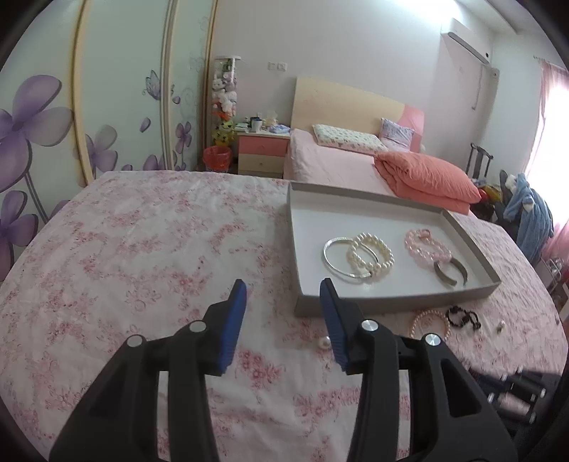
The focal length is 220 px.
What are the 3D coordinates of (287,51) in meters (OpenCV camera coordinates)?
(0.039, -1.736, 1.569)

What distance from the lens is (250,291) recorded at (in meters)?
0.206

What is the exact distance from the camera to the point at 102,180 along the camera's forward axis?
353 mm

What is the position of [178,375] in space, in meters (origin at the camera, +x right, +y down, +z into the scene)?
(-0.032, 0.043, 0.050)

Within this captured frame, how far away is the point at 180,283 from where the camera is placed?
7.83 inches

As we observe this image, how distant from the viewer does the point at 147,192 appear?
327 millimetres

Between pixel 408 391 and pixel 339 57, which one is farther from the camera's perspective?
pixel 339 57

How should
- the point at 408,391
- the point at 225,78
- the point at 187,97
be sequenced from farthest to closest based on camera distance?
the point at 225,78
the point at 187,97
the point at 408,391

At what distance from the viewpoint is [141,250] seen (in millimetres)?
224

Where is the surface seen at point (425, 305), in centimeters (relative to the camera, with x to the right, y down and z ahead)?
(15.5, 8.0, 19.4)

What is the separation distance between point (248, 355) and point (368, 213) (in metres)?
0.290

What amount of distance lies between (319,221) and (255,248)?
105 mm

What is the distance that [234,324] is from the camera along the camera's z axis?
0.086 meters

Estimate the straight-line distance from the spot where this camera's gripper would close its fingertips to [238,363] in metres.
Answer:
0.079

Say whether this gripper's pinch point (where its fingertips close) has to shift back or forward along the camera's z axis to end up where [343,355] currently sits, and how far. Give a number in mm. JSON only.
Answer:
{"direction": "back", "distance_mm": 62}

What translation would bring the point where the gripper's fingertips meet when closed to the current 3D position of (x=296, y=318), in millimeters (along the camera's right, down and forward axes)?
(12, 44, 58)

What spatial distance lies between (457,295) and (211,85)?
228.0 cm

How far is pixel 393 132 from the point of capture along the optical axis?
1876 millimetres

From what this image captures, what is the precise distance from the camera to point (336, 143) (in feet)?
5.510

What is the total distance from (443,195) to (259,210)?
1.297 metres

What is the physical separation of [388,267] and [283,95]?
213.5 cm

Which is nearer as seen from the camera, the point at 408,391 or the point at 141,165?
the point at 408,391

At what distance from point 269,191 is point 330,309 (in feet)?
0.979

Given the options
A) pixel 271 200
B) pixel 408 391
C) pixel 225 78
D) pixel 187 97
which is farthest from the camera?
pixel 225 78

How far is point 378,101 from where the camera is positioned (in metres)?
1.811

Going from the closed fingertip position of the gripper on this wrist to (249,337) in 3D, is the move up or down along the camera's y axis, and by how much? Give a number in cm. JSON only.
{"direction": "down", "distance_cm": 5.4}

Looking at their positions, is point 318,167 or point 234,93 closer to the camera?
point 318,167
